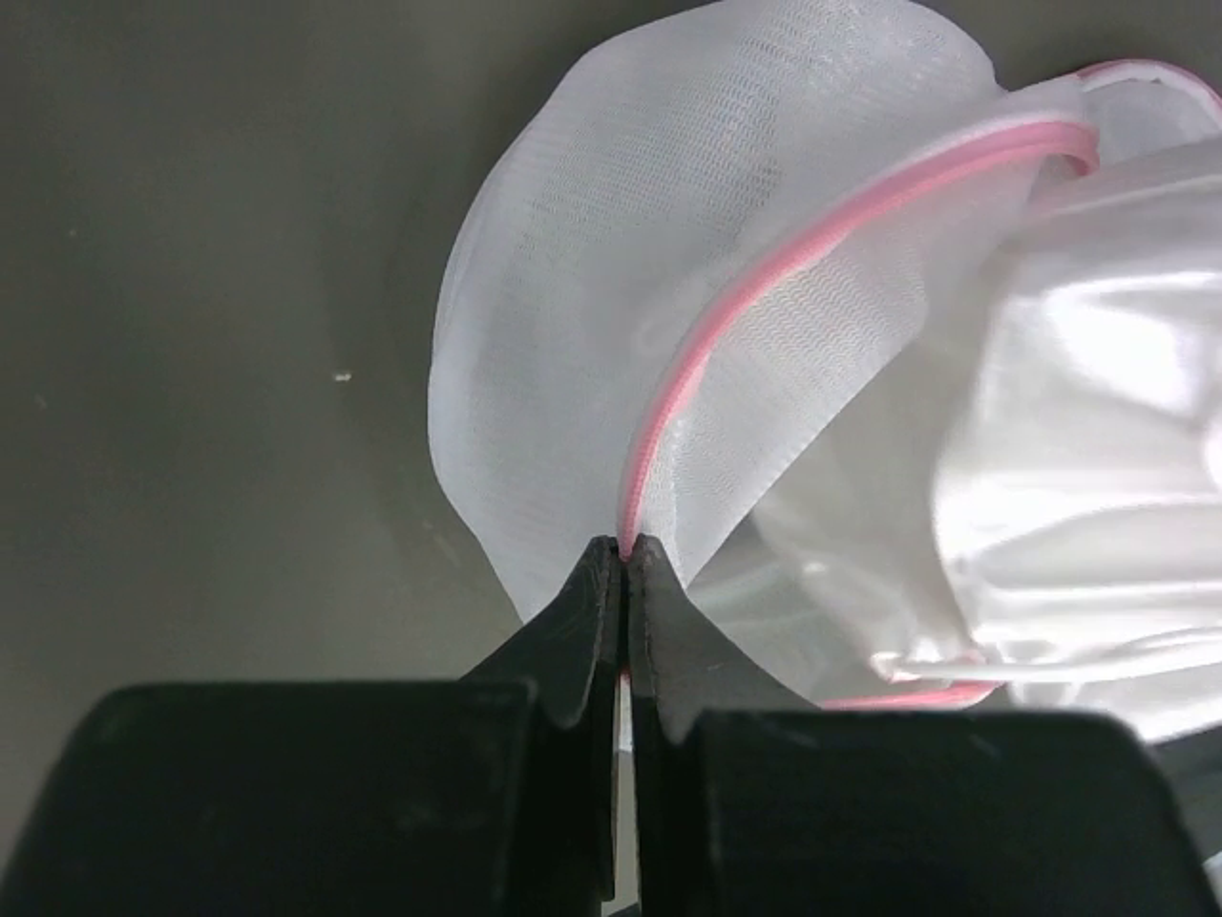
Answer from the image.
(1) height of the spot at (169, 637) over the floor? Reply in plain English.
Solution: Its height is 0 inches.
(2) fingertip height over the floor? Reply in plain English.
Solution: The tips are 3 inches up.
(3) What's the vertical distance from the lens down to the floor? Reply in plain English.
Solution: The camera is at 8 inches.
